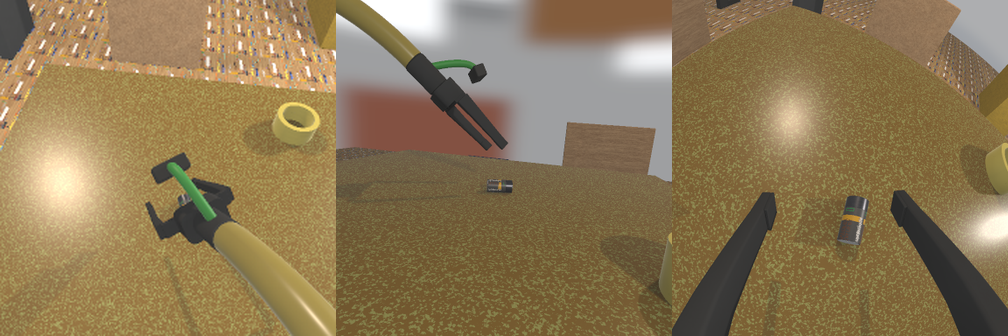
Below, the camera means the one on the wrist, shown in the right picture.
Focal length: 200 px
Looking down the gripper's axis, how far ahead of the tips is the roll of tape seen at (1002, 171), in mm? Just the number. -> 119
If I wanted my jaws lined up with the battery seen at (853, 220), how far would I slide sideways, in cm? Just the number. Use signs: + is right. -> 2.4
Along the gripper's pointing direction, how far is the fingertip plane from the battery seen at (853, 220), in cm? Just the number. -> 4.3
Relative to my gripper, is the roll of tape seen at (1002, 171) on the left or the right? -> right
